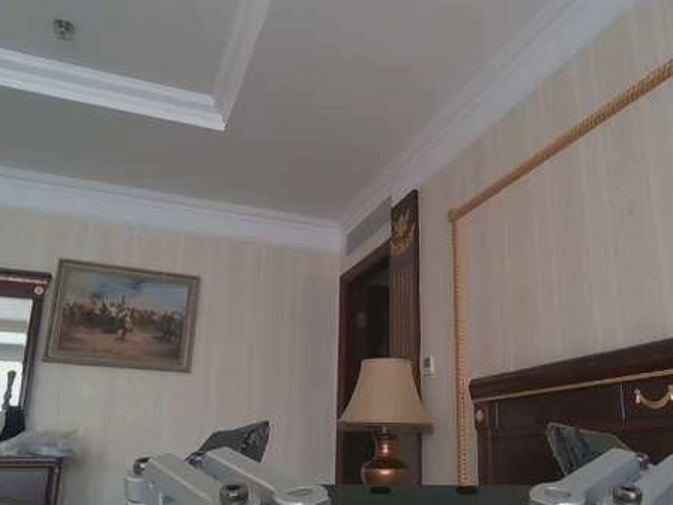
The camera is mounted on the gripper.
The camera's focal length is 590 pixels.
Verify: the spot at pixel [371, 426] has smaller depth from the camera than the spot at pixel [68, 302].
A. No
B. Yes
B

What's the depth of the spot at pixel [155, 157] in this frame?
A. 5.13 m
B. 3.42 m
B

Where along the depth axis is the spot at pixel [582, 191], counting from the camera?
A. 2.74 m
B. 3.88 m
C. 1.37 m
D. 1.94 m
D

